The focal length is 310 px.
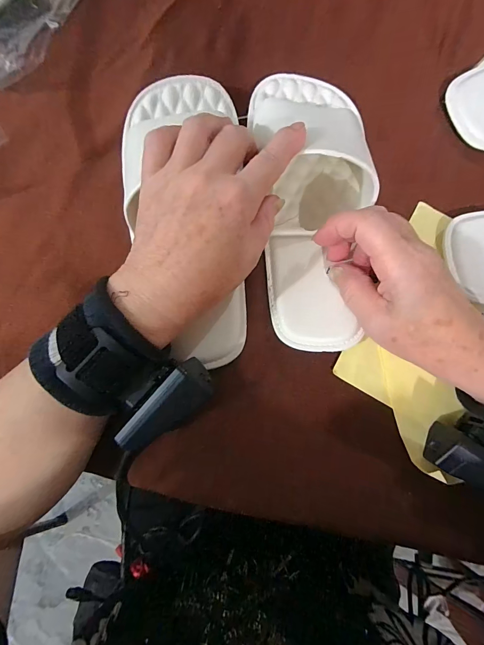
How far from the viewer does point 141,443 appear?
0.205 metres

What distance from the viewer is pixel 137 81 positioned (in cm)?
27.9

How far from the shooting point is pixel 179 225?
0.178 meters

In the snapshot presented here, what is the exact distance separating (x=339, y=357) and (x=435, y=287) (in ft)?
0.279

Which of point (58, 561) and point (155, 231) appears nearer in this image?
point (155, 231)

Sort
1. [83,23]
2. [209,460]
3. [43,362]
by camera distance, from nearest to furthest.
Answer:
[43,362] < [209,460] < [83,23]

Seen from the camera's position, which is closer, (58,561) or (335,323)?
(335,323)

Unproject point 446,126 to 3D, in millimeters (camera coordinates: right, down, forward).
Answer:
(184, -177, 281)

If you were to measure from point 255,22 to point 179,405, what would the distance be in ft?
1.178

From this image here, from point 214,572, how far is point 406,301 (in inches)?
13.34

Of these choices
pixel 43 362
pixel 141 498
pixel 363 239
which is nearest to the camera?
pixel 43 362

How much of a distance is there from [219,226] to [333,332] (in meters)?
0.123

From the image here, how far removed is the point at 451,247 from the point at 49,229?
1.085 feet

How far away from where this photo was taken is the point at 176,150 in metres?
0.187

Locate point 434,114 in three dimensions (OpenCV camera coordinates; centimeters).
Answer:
(17.2, -18.7, 27.9)

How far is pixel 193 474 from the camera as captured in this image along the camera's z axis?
23.0cm

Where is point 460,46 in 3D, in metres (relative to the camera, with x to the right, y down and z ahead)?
(0.205, -0.259, 0.292)

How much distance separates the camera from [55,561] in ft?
3.138

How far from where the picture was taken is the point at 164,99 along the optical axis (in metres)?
0.254

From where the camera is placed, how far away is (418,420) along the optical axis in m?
0.240

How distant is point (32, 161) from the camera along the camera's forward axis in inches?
10.40

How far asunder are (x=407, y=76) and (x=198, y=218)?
26.6cm

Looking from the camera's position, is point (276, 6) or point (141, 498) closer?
point (276, 6)
